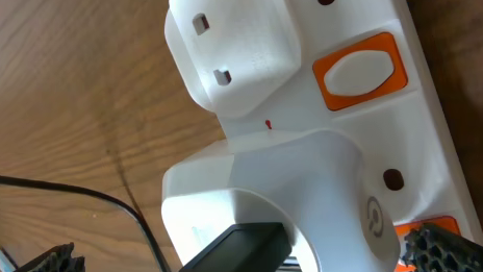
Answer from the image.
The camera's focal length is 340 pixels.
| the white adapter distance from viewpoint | 0.074 metres |
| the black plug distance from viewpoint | 0.070 metres |
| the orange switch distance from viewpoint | 0.089 metres |
